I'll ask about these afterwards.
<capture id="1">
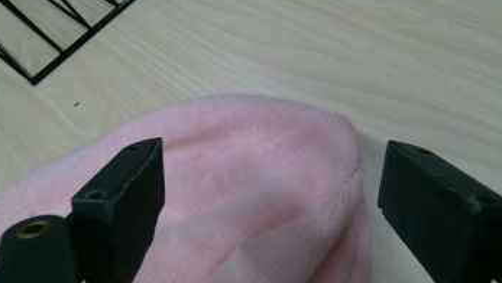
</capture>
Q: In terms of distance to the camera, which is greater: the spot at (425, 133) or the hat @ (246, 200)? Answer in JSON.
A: {"value": "spot at (425, 133)"}
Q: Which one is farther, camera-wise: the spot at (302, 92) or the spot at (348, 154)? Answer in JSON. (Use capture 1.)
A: {"value": "spot at (302, 92)"}
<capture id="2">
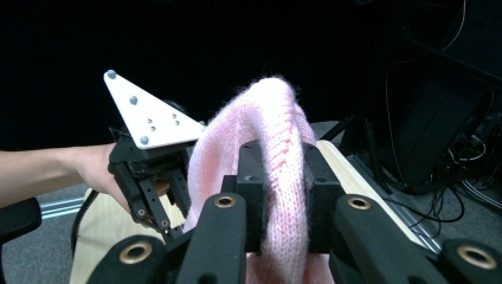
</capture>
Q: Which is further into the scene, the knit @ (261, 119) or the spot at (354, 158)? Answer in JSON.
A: {"value": "spot at (354, 158)"}
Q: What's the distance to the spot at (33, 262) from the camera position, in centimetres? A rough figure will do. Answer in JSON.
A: {"value_cm": 104}
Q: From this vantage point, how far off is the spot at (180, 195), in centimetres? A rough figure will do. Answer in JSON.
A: {"value_cm": 25}
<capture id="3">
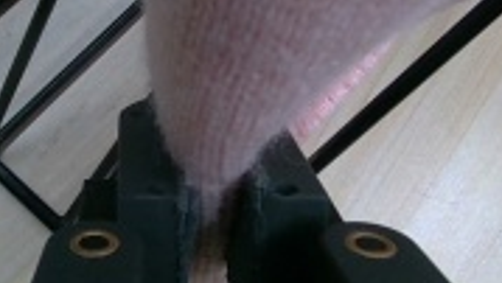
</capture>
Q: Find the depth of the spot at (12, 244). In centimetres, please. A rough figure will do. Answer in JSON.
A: {"value_cm": 16}
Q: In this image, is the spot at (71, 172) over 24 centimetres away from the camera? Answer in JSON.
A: {"value": false}
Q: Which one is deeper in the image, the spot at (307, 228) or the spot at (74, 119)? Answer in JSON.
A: {"value": "spot at (74, 119)"}
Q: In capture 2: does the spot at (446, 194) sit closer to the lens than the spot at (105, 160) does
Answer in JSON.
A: {"value": false}
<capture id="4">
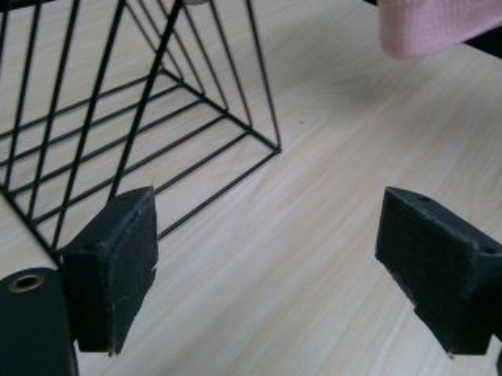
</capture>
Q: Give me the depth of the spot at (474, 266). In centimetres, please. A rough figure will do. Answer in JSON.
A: {"value_cm": 7}
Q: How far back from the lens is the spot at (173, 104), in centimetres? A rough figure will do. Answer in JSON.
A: {"value_cm": 33}
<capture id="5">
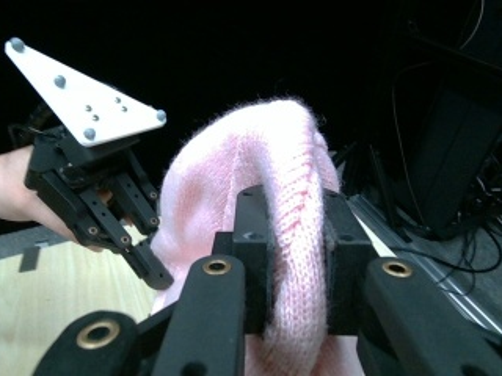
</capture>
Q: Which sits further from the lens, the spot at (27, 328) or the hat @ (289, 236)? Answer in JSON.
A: {"value": "spot at (27, 328)"}
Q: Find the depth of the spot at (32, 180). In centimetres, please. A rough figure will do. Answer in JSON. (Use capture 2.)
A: {"value_cm": 30}
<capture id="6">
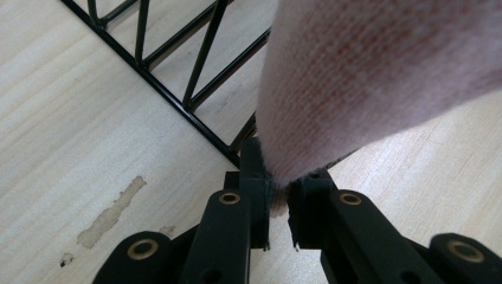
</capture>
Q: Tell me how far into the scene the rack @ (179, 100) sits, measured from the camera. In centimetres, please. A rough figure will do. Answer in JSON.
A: {"value_cm": 13}
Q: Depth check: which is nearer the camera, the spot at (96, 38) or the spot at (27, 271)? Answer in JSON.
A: {"value": "spot at (27, 271)"}
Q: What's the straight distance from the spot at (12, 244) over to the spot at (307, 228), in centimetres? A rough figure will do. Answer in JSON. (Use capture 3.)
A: {"value_cm": 11}
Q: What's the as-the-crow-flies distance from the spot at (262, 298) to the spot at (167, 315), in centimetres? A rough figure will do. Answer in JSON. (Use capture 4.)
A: {"value_cm": 6}
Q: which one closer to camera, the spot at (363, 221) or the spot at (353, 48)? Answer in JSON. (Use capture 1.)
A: {"value": "spot at (363, 221)"}
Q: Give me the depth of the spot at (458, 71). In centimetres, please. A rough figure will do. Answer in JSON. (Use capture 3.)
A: {"value_cm": 22}
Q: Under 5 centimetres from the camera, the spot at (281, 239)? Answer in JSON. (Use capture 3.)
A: {"value": false}
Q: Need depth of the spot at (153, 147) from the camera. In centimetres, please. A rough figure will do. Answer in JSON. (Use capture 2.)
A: {"value_cm": 19}
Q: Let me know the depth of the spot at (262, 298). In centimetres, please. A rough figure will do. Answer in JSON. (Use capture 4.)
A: {"value_cm": 22}
